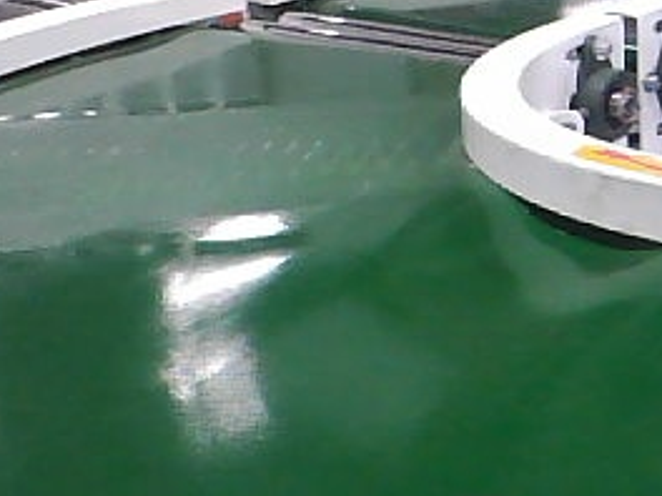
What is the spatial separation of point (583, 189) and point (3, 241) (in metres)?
0.34

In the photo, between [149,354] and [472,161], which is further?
[472,161]

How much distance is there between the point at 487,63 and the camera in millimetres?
876

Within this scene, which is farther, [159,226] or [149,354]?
[159,226]

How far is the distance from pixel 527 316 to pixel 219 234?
22.1cm

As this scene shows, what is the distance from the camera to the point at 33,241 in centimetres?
74.4

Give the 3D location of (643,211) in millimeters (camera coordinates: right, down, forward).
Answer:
(157, -18, 616)

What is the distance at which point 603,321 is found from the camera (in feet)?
1.81

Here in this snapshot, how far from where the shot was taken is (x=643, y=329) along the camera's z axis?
0.54 meters

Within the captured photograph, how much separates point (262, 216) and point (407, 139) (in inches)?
6.16

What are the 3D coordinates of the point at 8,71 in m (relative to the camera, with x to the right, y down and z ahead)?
(-0.295, -0.163, 1.186)

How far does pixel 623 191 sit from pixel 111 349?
26.4 cm

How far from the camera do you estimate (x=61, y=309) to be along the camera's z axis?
641mm

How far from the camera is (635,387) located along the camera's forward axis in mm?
491

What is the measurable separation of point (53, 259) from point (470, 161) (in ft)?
0.86

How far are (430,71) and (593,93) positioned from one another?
159 millimetres

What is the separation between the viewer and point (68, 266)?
70.0cm

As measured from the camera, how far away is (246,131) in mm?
926

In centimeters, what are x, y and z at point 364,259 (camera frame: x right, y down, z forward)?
(1.8, 0.6, 65.6)

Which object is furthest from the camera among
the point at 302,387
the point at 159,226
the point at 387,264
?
the point at 159,226

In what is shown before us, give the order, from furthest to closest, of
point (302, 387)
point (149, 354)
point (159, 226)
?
point (159, 226), point (149, 354), point (302, 387)

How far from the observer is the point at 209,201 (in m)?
0.78
